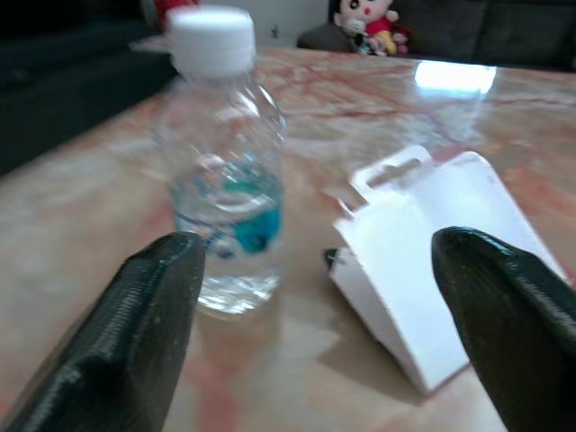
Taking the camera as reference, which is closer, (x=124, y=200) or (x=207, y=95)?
(x=207, y=95)

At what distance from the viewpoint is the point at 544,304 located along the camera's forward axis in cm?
6.2

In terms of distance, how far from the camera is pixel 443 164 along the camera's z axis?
20.1cm

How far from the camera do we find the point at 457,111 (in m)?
0.451

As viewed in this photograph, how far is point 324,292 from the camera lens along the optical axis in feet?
0.675

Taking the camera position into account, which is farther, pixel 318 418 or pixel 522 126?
pixel 522 126

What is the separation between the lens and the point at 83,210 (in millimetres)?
268

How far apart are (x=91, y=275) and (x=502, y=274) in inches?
8.45

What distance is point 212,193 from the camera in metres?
0.151

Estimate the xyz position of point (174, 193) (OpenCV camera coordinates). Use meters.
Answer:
(-0.050, -0.009, 0.156)

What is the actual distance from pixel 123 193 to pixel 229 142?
0.592 feet

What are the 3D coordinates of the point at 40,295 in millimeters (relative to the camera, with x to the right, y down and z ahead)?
(-139, 45, 200)

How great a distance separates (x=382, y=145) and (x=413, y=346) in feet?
0.801

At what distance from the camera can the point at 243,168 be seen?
0.149 m

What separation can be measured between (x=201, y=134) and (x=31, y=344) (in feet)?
0.443

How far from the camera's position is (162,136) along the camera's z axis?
146 millimetres

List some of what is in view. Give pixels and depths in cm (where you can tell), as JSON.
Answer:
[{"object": "bottle", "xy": [225, 162], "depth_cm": 14.6}, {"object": "package", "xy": [396, 261]}]

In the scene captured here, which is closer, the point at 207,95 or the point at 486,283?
the point at 486,283
